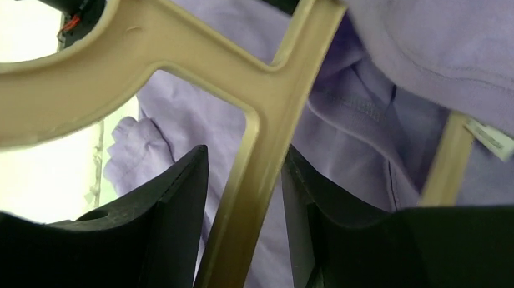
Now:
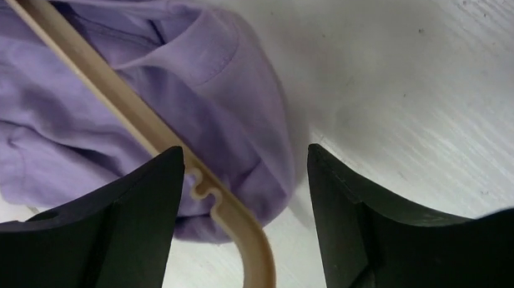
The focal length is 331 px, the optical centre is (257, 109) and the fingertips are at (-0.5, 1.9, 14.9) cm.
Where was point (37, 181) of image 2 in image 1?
[135, 182]
